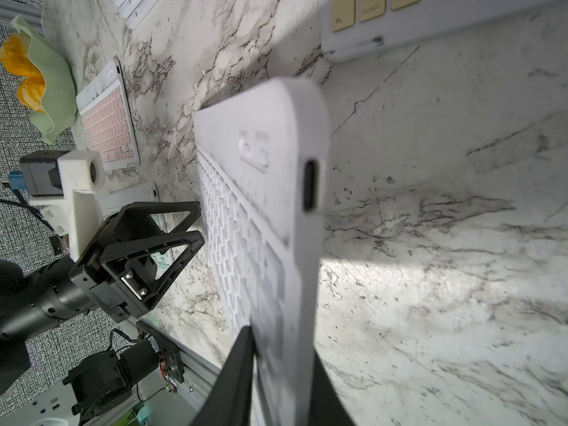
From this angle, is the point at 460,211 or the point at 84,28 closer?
the point at 460,211

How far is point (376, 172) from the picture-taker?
15.2 cm

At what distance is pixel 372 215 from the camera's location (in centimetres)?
16.0

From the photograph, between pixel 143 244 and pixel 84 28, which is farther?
pixel 84 28

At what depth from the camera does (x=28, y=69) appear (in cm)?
42.1

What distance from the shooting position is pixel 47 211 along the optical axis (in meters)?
0.195

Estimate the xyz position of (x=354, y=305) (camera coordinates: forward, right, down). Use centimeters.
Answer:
(18.4, 5.3, 6.5)

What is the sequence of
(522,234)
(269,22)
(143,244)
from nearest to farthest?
(522,234), (269,22), (143,244)

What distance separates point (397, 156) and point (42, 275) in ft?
0.988

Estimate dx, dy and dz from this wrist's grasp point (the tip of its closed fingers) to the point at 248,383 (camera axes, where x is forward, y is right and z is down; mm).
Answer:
(-26, -7, -2)

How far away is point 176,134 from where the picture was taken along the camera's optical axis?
11.44 inches

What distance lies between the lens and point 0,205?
55.6 centimetres

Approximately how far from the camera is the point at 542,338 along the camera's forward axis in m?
0.122

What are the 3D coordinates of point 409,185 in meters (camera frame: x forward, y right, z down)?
(0.142, 0.073, -0.015)

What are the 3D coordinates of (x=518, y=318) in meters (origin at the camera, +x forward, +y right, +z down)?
(0.125, 0.117, 0.049)

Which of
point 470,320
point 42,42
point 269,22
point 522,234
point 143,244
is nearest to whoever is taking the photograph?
point 522,234

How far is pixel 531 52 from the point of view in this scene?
0.101m

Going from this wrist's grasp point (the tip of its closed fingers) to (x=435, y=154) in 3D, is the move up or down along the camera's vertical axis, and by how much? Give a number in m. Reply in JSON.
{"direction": "up", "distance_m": 0.078}

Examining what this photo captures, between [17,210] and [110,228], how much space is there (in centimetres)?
62.4

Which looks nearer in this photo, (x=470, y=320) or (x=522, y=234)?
(x=522, y=234)

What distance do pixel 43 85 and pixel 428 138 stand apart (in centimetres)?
67.0

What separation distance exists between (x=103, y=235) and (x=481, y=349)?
29.3cm

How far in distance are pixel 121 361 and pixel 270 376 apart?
533 mm

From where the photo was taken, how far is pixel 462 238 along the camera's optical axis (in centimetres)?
13.2

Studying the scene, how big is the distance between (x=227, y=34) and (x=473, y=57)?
7.17 inches

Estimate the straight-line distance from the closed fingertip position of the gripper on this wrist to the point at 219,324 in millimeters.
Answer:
264

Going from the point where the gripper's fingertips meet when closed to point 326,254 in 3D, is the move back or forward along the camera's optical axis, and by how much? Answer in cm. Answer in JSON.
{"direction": "forward", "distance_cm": 9.3}
